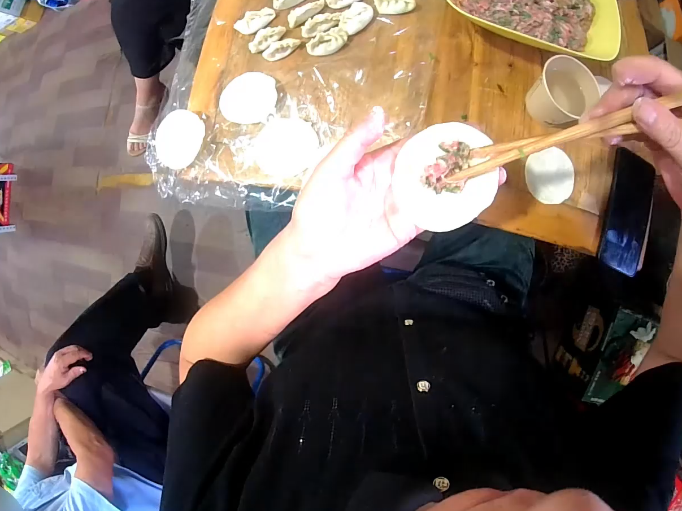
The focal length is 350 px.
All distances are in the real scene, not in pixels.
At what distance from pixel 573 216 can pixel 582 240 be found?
1.36 inches

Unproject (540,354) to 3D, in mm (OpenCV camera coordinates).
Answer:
(670, 312, 986)

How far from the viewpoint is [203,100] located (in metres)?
0.419

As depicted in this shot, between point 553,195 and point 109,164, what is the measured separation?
1506 millimetres

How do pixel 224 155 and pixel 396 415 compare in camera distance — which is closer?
pixel 396 415

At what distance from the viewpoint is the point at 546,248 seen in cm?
88.7

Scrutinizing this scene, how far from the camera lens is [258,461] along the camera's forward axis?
211mm

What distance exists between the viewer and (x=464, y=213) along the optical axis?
231mm

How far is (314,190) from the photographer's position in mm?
230

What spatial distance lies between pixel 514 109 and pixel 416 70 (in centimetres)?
12.9

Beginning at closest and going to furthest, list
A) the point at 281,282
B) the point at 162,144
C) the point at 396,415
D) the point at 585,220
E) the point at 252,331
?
the point at 396,415
the point at 281,282
the point at 252,331
the point at 585,220
the point at 162,144

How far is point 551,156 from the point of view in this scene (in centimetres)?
36.2

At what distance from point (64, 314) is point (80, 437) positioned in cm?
112.9

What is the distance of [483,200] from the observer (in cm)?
22.1

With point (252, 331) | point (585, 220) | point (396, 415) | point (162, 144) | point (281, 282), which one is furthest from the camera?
point (162, 144)

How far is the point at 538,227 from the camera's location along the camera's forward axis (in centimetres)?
37.8

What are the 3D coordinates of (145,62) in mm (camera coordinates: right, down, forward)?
(-465, -491, 659)

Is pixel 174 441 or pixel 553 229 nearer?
pixel 174 441

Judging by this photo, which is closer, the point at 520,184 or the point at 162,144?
the point at 520,184

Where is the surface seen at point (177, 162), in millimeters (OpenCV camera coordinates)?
(-212, -127, 412)

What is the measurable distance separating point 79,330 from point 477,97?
976 mm

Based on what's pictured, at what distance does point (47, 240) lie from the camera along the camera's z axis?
1240 millimetres

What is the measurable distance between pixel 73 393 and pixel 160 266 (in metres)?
0.507
